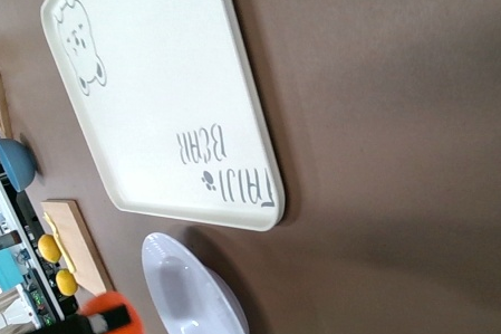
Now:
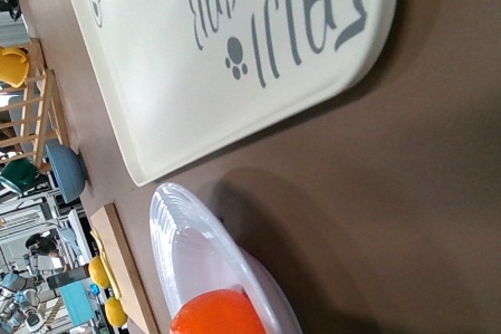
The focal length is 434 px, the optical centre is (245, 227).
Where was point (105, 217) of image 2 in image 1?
[67, 211]
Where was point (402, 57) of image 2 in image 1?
[287, 221]
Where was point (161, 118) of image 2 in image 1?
[146, 178]
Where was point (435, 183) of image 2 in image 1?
[300, 266]
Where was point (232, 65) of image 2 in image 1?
[206, 182]
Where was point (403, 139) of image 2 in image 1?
[288, 247]
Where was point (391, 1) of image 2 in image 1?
[282, 209]
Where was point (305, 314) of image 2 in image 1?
[245, 305]
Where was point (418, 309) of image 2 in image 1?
[297, 309]
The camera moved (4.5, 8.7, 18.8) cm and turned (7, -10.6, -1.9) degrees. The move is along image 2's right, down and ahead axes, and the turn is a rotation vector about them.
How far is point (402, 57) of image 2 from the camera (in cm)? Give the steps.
Match in image 1: (287, 221)
Lens distortion: small
Without the rotation = (287, 221) rotated by (-7, 10.6, 1.9) degrees = (370, 278)
Parallax in y = 278 − 57 = 221 px
Pixels from centre = 278 − 227 = 51 px
Depth = (focal length × move down − pixels from centre × move ahead) / parallax = (434 × 8.7 − 51 × 18.8) / 221 = (3775.8 − 958.8) / 221 = 2817 / 221 = 12.7 cm
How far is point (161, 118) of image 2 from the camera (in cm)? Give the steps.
Match in image 1: (146, 178)
Lens distortion: small
Without the rotation = (146, 178) rotated by (-7, 10.6, 1.9) degrees = (229, 230)
Parallax in y = 230 − 118 = 112 px
Pixels from centre = 230 − 227 = 3 px
Depth = (focal length × move down − pixels from centre × move ahead) / parallax = (434 × 8.7 − 3 × 18.8) / 112 = (3775.8 − 56.4) / 112 = 3719.4 / 112 = 33.2 cm
